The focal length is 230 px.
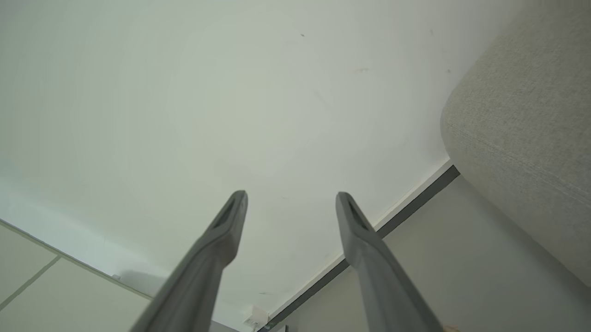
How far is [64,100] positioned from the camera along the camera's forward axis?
0.63 metres

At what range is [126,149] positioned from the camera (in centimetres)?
69.7

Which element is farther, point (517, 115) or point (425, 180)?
point (425, 180)

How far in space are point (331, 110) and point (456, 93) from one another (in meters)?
0.30

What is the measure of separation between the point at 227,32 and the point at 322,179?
1.512 ft

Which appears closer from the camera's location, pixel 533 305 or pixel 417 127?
pixel 533 305

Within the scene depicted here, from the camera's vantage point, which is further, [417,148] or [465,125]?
[417,148]

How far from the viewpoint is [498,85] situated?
26.7 centimetres

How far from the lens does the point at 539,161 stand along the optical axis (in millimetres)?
202

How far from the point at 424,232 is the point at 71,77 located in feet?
3.64

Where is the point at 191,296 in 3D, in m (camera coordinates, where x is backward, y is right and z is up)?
(-0.063, -0.029, -0.032)

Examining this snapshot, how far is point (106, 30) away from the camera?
0.54 metres

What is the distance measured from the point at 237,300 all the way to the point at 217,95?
890 mm

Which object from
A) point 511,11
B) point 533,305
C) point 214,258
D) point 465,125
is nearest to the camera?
point 214,258

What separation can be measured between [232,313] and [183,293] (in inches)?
47.83

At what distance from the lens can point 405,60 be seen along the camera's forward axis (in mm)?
535

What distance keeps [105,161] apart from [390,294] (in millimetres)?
928

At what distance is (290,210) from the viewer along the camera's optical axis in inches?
30.24

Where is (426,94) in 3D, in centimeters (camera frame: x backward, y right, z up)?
(-56.8, 33.8, 22.8)

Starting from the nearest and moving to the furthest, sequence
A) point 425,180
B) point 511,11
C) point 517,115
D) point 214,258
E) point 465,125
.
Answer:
point 214,258 < point 517,115 < point 465,125 < point 511,11 < point 425,180

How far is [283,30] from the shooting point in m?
0.52

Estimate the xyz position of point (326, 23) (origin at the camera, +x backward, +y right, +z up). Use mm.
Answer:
(-509, 73, 368)

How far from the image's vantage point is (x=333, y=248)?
0.84m
